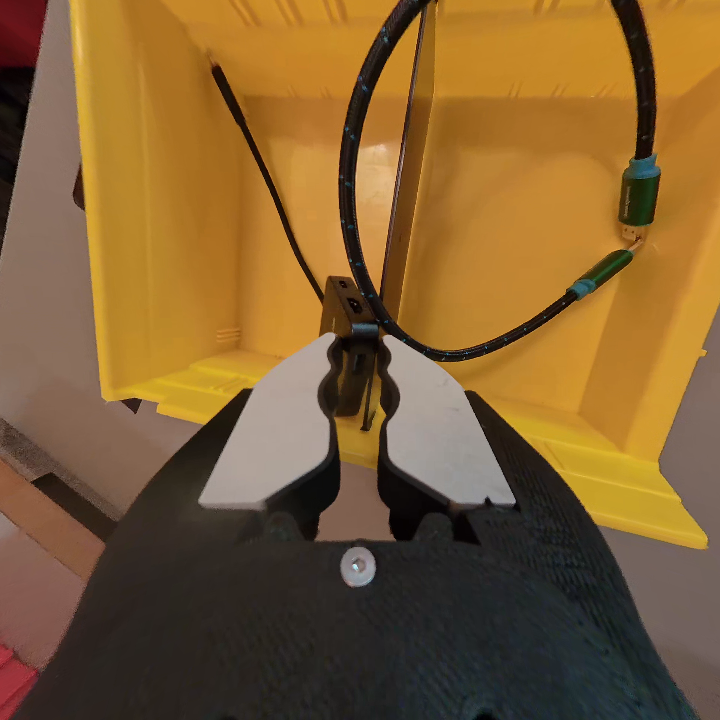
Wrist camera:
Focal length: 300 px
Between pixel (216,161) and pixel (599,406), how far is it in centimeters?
28.9 centimetres
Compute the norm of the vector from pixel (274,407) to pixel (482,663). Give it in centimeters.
6.8 centimetres
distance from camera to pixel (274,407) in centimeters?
8.8 centimetres
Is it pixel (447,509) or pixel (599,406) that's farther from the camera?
pixel (599,406)
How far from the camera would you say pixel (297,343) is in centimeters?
24.1 centimetres
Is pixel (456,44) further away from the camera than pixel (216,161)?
nope
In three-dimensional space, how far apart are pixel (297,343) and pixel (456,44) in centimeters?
19.6 centimetres
